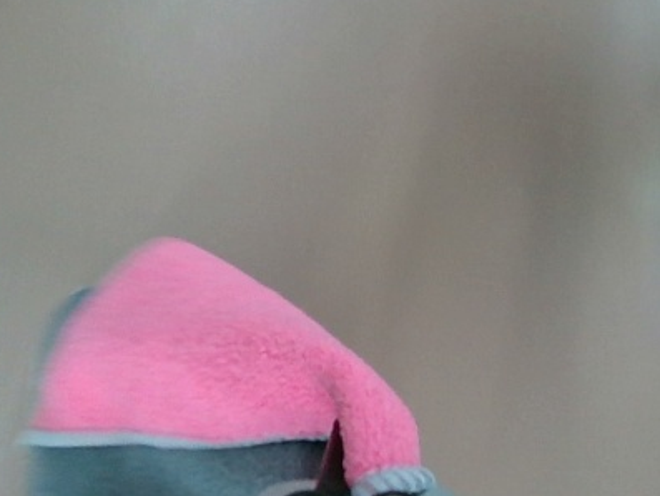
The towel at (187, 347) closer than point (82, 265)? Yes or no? yes
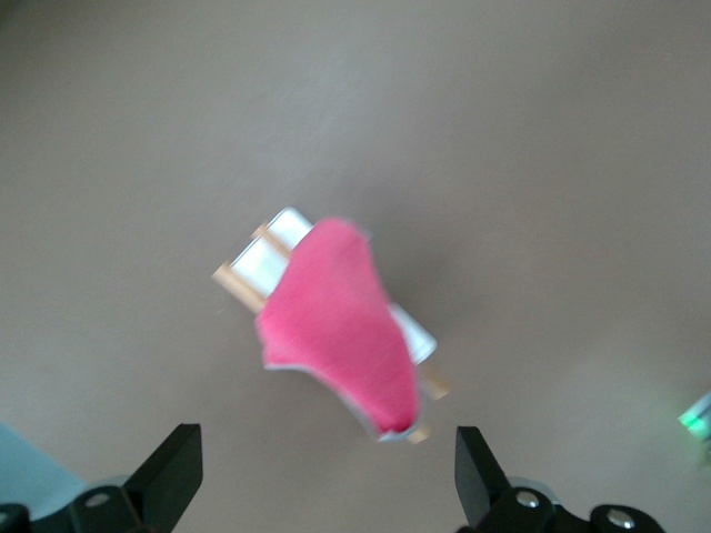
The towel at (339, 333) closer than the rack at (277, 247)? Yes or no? yes
